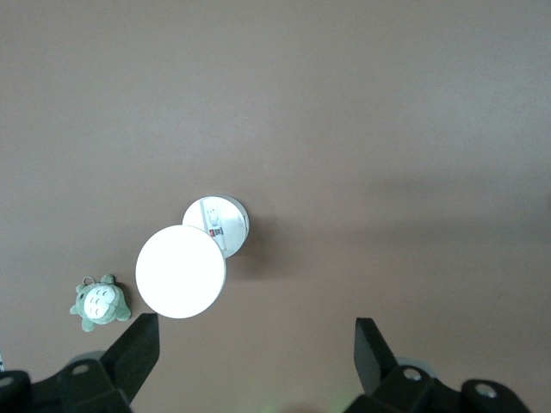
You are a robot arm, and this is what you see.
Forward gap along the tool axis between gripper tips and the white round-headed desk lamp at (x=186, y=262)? 25.9 centimetres.
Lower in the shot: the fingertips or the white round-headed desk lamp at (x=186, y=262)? The fingertips.
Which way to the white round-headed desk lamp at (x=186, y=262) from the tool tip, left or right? Left.
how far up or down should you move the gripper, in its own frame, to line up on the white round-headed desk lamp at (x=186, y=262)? Down by 2.8 centimetres.
